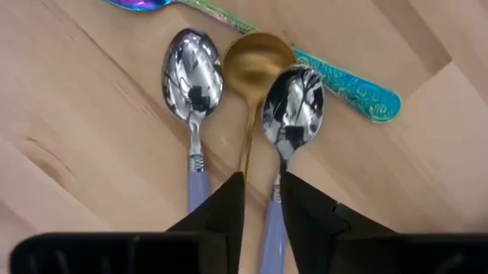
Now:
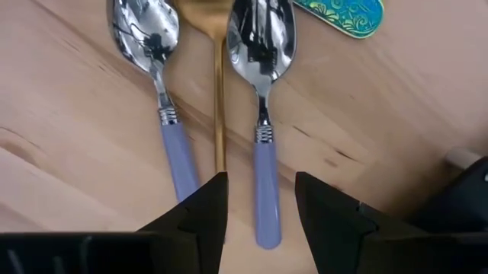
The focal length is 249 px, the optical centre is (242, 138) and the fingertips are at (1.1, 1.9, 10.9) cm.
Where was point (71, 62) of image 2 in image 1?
[119, 101]
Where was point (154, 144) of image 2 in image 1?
[177, 187]
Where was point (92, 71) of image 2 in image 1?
[136, 113]
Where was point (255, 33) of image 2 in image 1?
[288, 114]
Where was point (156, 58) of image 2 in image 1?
[195, 111]
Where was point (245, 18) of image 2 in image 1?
[280, 102]
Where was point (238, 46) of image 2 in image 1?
[271, 121]
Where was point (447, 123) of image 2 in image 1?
[448, 206]
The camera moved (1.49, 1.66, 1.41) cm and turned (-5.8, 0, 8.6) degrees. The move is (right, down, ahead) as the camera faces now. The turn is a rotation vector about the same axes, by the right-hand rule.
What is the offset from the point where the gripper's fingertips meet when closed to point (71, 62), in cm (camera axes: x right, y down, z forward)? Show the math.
In image 1: (119, 101)
Lens distortion: small
Corrected for the turn = (119, 101) rotated by (5.8, 0, -8.6) degrees = (111, 94)
Parallax in x = 111 - 71 = 40 px
Pixels from centre = 111 - 242 = -131 px
Depth = (focal length · move right - pixels from centre · move ahead) / parallax = (249 · 1.49 - (-131) · 1.41) / 40 = (371.01 - (-184.71)) / 40 = 555.72 / 40 = 13.9 cm
Right of the camera ≈ -9.7 cm
Down from the camera ≈ -4.4 cm
From the fingertips = (right, down, depth) - fingertips = (-9.7, -4.4, 13.9) - (1.1, 1.9, 10.9) = (-10.8, -6.3, 3.0) cm
Is that point where the fingertips would close? no
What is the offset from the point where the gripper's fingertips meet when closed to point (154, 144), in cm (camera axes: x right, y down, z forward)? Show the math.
In image 1: (177, 187)
Lens distortion: small
Corrected for the turn = (177, 187) rotated by (5.8, 0, -8.6) degrees = (184, 170)
Parallax in x = 184 - 154 = 30 px
Pixels from centre = 184 - 242 = -58 px
Depth = (focal length · move right - pixels from centre · move ahead) / parallax = (249 · 1.49 - (-58) · 1.41) / 30 = (371.01 - (-81.78)) / 30 = 452.79 / 30 = 15.1 cm
Right of the camera = (x - centre x) · depth / focal length = (154 - 242) · 15.1 / 249 = -5.3 cm
Down from the camera = (y - centre y) · depth / focal length = (144 - 138) · 15.1 / 249 = 0.4 cm
From the fingertips = (right, down, depth) - fingertips = (-5.3, 0.4, 15.1) - (1.1, 1.9, 10.9) = (-6.4, -1.5, 4.2) cm
Is that point where the fingertips would close? no
